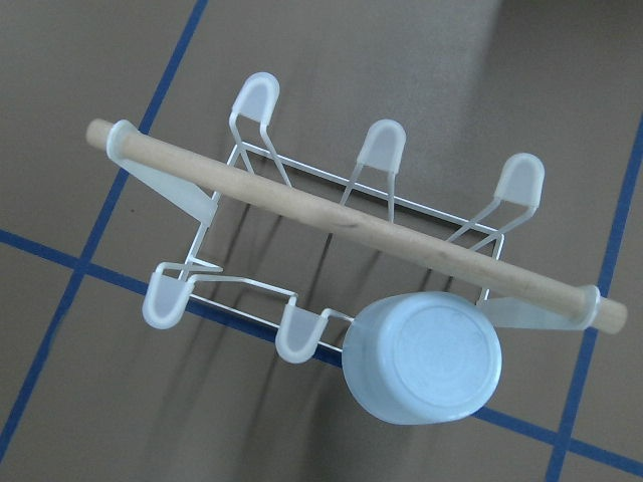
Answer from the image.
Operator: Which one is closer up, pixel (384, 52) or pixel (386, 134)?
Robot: Pixel (386, 134).
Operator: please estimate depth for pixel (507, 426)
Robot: Approximately 13.8 inches.
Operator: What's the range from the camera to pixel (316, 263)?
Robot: Approximately 14.7 inches.
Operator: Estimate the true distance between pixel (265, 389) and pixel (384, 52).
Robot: Approximately 11.8 inches.
